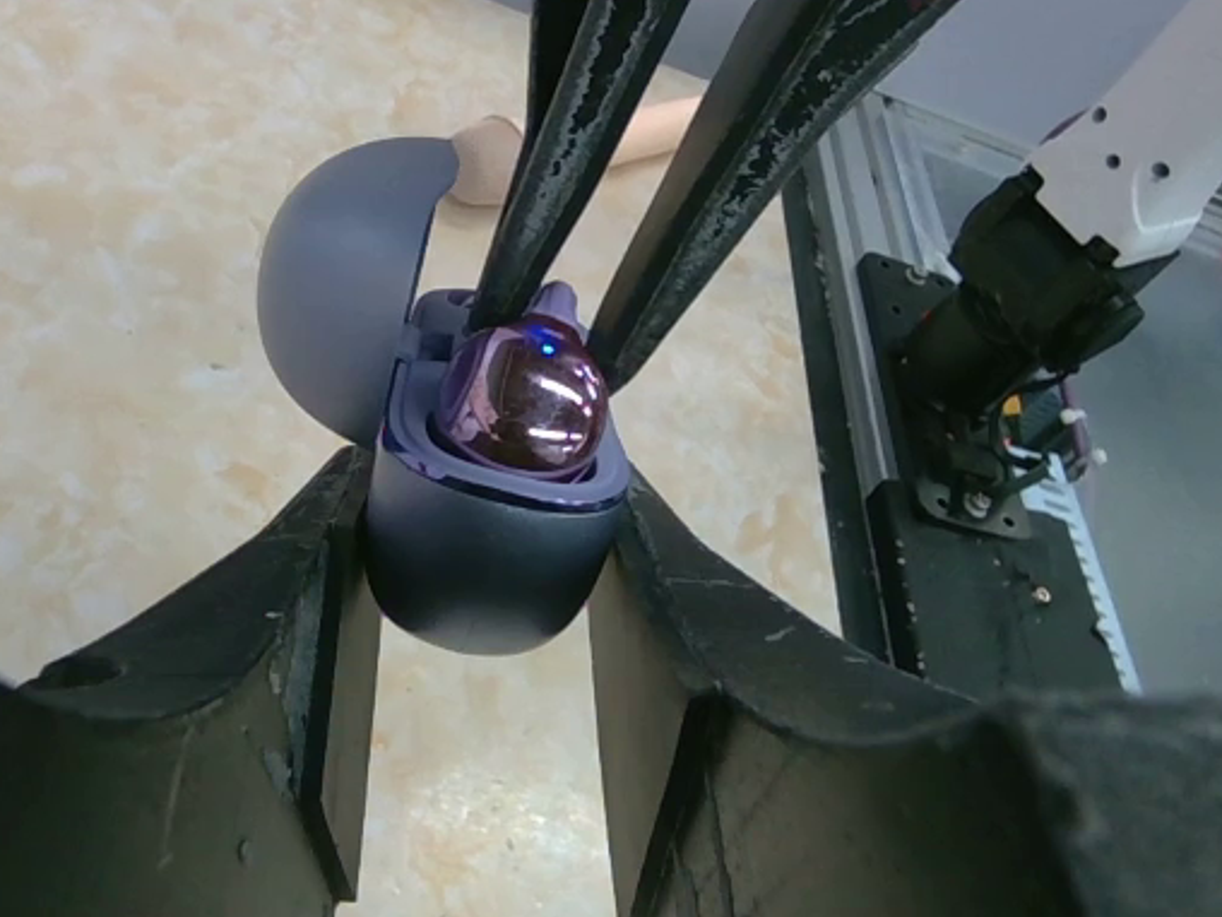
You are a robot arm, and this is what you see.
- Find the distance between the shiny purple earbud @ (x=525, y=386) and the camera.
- around 105 mm
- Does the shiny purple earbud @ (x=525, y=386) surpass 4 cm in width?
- no
